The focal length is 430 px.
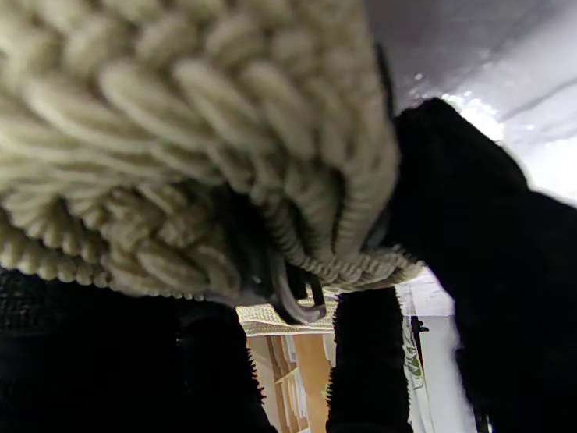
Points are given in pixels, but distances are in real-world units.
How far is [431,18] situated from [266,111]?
0.121 feet

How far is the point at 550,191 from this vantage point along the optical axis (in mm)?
162

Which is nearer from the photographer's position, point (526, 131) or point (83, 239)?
point (83, 239)

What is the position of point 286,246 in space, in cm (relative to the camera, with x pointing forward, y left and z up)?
(7.6, 0.1, -0.5)

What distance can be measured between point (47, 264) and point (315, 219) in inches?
1.70

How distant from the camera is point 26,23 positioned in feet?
0.148

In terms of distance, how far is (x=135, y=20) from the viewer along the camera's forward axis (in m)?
0.047

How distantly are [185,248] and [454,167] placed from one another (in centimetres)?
4.4

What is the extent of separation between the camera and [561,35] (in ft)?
0.261

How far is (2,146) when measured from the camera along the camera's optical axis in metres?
0.048

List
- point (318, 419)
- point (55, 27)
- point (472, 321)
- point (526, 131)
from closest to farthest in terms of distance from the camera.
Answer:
1. point (55, 27)
2. point (472, 321)
3. point (526, 131)
4. point (318, 419)

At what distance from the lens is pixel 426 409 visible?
1.294 m

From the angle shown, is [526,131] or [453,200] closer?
[453,200]

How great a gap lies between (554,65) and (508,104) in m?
0.013

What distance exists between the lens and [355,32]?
5.4 cm

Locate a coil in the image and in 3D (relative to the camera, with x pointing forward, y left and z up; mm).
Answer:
[159, 119], at (50, 15, 12)

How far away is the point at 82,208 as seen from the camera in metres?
0.061

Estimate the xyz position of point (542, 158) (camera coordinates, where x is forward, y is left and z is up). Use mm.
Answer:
(134, -72, 16)
